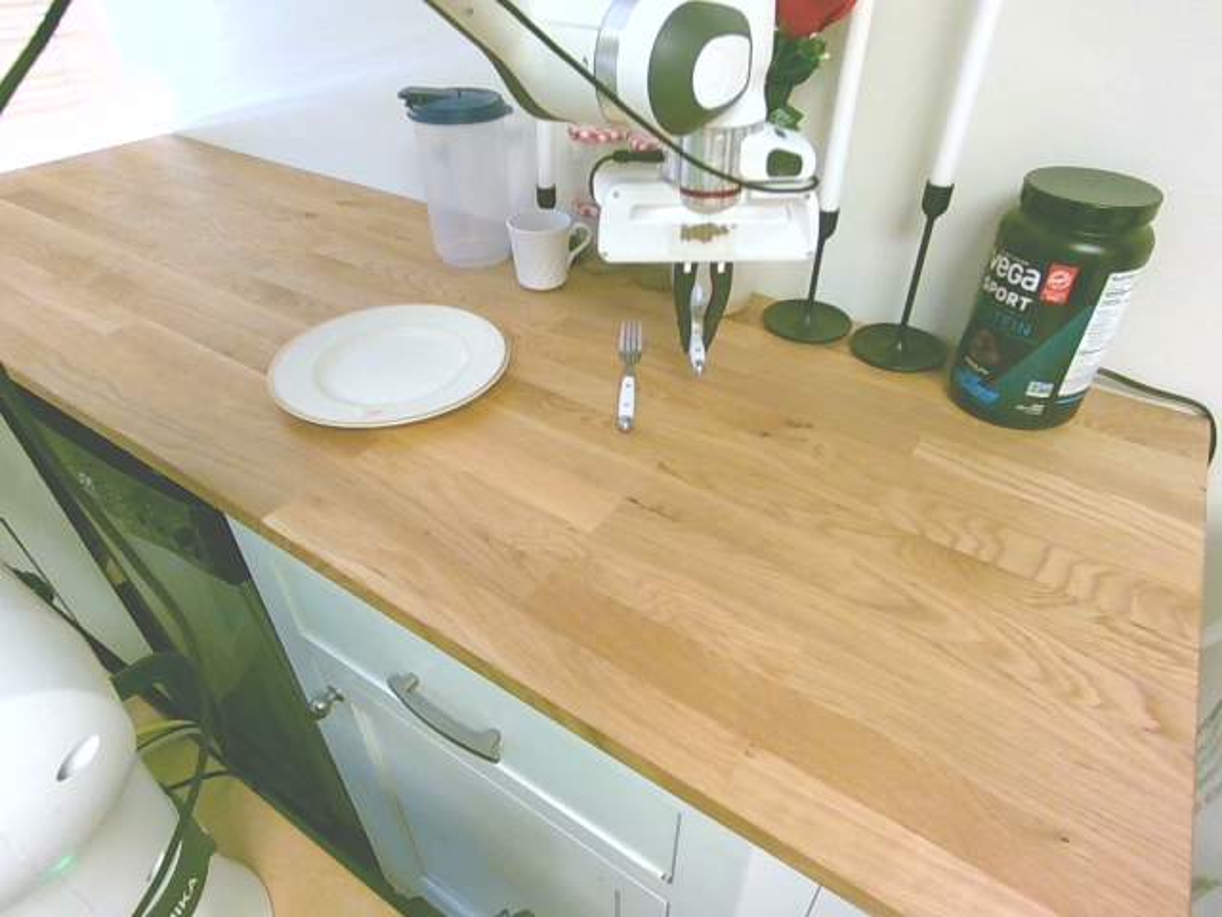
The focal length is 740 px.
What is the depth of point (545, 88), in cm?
54.9
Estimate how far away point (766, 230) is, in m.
0.661
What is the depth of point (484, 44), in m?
0.523
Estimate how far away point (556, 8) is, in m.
0.522
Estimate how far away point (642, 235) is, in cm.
66.9
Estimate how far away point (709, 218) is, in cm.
65.7
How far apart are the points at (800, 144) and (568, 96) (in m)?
0.205
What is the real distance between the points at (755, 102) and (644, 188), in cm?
11.2
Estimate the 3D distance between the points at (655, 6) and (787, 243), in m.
0.247
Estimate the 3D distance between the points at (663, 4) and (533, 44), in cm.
10.2
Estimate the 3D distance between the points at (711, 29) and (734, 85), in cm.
4.8
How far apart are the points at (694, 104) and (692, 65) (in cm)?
2.4
